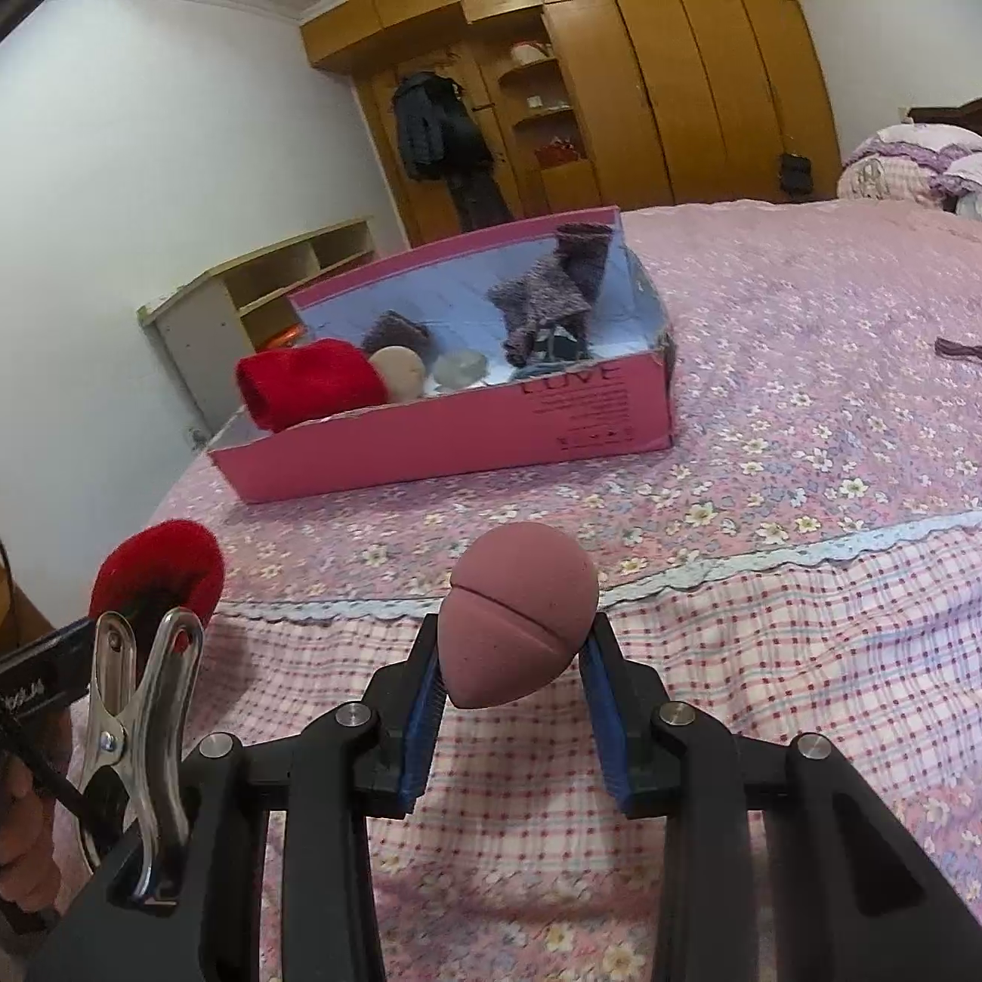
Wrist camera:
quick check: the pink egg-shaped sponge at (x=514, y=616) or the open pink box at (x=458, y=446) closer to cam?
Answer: The pink egg-shaped sponge
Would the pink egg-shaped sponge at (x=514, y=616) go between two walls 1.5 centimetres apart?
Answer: No
